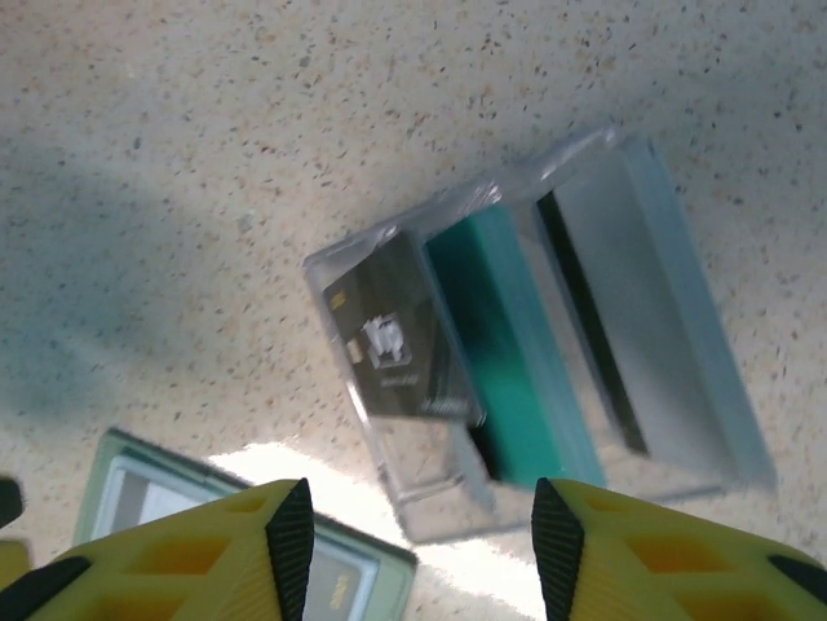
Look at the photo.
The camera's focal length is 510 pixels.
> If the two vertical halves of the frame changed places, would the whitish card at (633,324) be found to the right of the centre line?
No.
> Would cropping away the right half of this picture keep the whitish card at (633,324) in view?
No.
